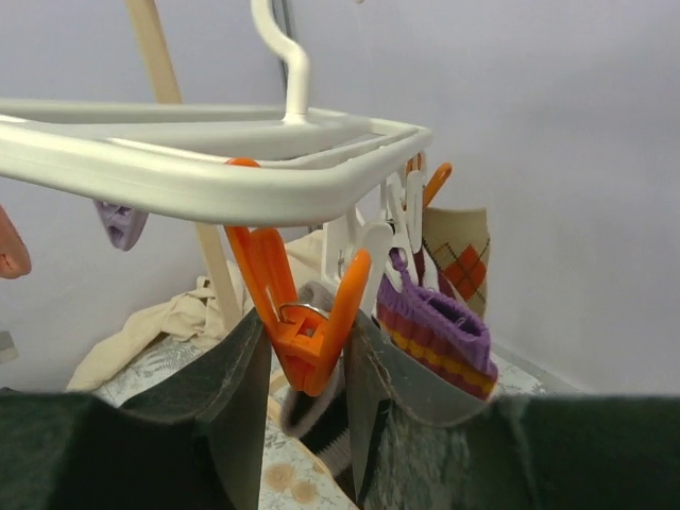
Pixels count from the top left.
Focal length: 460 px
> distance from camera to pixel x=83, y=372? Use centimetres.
roughly 75.5 centimetres
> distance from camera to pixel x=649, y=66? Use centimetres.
roughly 43.8 centimetres
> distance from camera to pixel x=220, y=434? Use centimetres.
roughly 6.2 centimetres
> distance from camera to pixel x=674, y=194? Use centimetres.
roughly 46.6 centimetres
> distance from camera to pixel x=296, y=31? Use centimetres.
roughly 80.1 centimetres
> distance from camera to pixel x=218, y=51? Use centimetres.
roughly 76.2 centimetres
